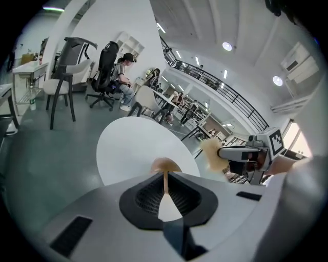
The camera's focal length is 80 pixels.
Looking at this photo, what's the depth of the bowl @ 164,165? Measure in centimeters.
Roughly 23.9 cm from the viewpoint.

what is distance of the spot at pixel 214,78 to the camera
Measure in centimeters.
It's 374.1 cm away.

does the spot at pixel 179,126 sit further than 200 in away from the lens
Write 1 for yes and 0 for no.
0

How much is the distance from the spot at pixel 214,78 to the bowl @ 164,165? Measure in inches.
Approximately 230.7 in.

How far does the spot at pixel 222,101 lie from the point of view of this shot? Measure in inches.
I'd say 135.4 in.

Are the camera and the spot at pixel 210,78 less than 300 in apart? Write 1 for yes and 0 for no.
1

